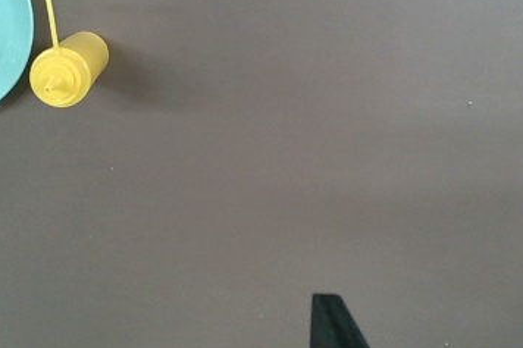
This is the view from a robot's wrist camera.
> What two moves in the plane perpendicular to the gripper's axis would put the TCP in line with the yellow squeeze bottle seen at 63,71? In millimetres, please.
80 mm left, 50 mm up
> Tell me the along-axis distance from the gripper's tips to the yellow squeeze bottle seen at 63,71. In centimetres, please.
~27.5 cm
